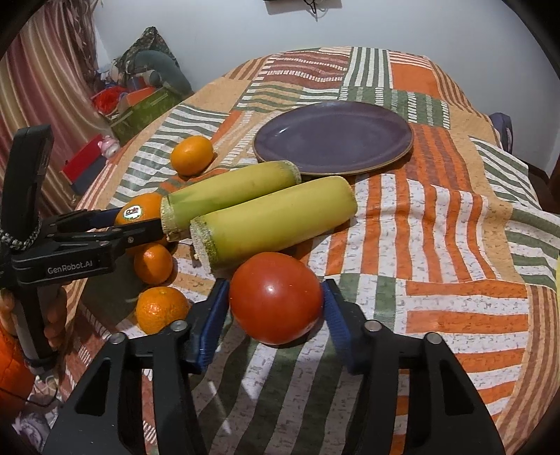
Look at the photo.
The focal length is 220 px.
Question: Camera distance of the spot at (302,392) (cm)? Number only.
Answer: 8.5

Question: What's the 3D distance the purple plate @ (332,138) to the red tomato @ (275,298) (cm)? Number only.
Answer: 22.3

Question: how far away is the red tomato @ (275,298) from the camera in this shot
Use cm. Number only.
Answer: 9.1

